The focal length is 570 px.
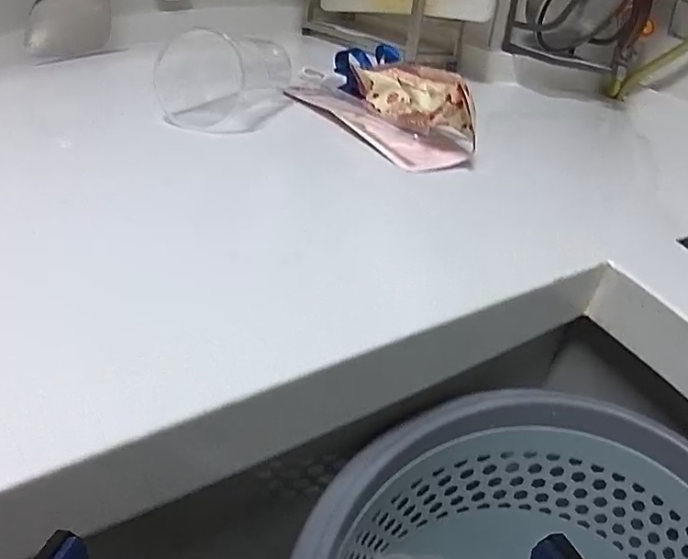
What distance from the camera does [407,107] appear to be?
364 mm

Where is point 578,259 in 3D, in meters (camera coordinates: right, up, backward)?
(0.122, 0.014, -0.277)

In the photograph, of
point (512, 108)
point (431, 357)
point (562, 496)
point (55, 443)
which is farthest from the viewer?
point (512, 108)

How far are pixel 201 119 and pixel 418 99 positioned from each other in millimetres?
148

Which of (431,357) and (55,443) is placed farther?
(431,357)

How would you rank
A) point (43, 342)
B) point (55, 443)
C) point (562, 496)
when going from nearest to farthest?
point (55, 443) → point (43, 342) → point (562, 496)

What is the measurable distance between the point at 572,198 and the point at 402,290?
190 millimetres

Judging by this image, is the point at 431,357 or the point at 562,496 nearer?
the point at 431,357

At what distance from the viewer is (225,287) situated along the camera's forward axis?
0.687 ft

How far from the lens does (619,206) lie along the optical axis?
360 mm

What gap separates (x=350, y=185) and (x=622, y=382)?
0.648 ft

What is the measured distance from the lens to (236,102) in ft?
1.25

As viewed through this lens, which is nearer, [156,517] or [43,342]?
[43,342]

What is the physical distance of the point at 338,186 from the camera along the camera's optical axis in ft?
0.99

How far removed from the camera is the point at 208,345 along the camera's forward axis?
18.1cm

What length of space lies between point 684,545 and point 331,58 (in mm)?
580

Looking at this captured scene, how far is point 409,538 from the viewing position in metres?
0.30

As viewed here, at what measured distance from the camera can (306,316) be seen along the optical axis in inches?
7.94

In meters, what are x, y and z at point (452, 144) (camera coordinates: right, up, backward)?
(0.072, 0.091, -0.365)

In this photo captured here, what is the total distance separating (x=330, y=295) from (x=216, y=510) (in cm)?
9.9

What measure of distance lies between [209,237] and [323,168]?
10.4 cm

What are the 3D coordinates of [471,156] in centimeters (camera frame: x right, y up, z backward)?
(8.8, 8.7, -38.1)

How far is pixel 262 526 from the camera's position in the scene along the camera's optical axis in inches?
9.14
